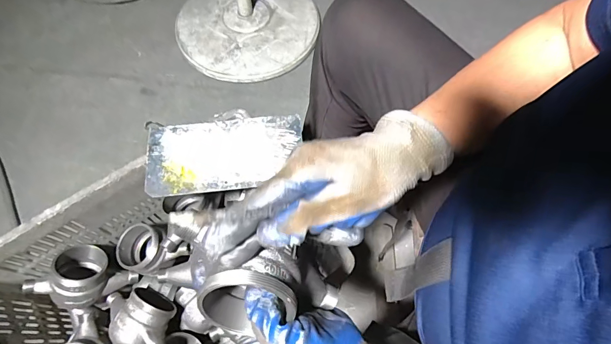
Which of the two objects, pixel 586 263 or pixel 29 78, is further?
pixel 29 78

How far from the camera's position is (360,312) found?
725 mm

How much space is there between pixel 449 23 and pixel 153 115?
82.8cm

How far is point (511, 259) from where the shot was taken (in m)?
0.212

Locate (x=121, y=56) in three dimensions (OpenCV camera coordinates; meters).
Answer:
(-0.497, -0.311, 1.005)

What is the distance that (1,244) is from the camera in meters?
0.511

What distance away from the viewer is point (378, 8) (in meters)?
0.456

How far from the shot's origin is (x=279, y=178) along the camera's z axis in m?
0.243

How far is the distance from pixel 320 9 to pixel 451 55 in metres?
0.734

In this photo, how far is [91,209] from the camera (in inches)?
22.38

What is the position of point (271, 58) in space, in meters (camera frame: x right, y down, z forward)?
(-0.088, -0.292, 0.957)

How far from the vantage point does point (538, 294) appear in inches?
7.94

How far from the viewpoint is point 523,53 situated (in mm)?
291

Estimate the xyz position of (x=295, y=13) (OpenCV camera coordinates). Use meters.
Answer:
(-0.028, -0.435, 1.020)

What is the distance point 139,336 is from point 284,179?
477 millimetres

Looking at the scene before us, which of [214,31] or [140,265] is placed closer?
[140,265]

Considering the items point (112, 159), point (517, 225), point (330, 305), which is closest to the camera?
point (517, 225)

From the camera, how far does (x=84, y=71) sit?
97.7 centimetres

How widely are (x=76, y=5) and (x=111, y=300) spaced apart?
0.862m

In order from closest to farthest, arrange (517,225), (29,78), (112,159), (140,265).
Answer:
1. (517,225)
2. (140,265)
3. (112,159)
4. (29,78)

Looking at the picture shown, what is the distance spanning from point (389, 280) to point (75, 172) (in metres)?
0.758

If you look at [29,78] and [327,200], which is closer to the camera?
[327,200]

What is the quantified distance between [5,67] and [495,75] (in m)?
1.163
